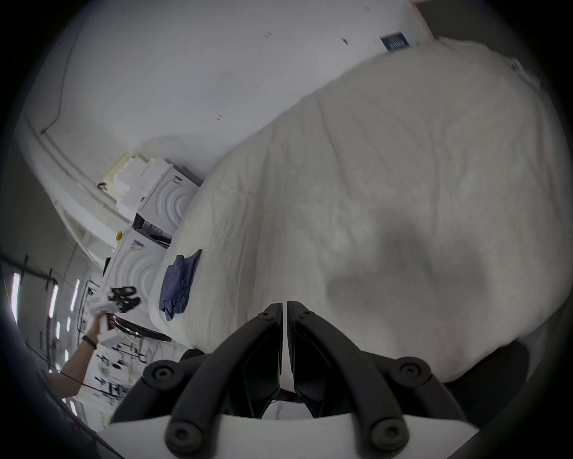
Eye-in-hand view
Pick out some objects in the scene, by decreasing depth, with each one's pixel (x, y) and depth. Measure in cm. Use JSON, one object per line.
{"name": "white washing machine", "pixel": [165, 207], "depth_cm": 106.3}
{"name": "blue folded cloth", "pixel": [176, 285], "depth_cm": 40.1}

